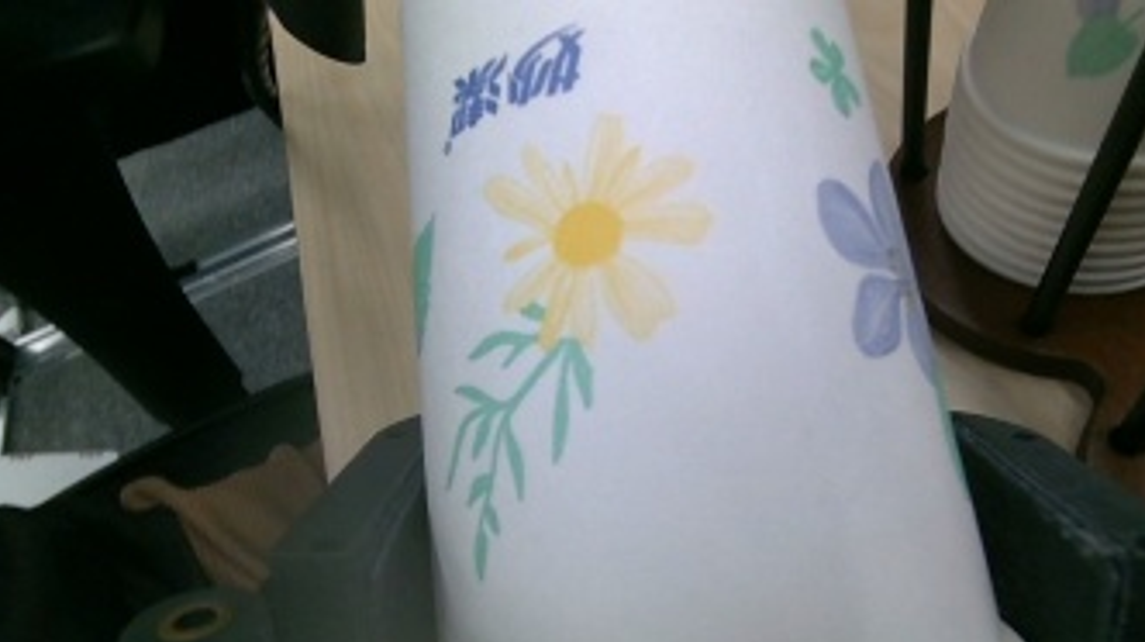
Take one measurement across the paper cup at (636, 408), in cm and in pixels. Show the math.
Actual size ≈ 4.2 cm
Endpoints: (424, 416), (938, 399)
Size in the image = √((938 - 424)² + (416 - 399)²) = 514 px
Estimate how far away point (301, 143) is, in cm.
32.5
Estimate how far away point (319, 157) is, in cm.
31.6
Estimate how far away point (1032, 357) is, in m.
0.195
